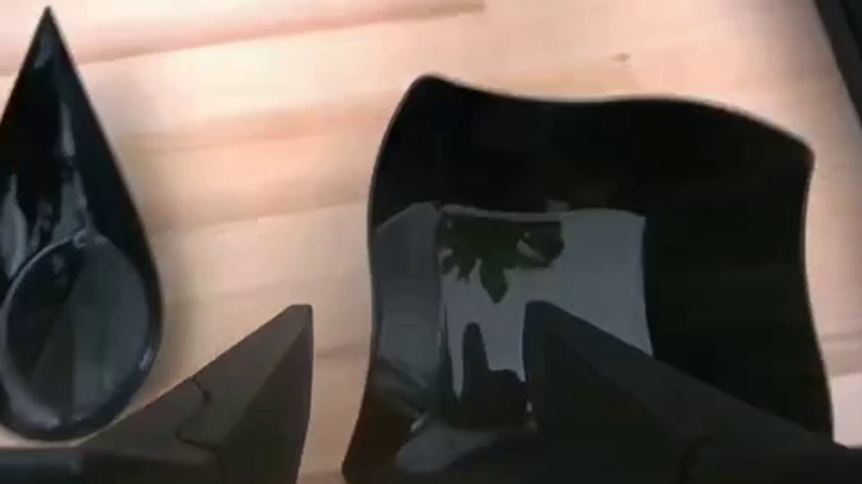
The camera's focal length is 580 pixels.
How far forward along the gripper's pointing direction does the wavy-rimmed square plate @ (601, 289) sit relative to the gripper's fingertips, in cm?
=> 2.9 centimeters
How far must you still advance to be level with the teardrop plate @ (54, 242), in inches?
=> 1.4 inches
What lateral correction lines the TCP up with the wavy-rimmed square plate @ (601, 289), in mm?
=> right by 45 millimeters
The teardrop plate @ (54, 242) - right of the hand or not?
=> no
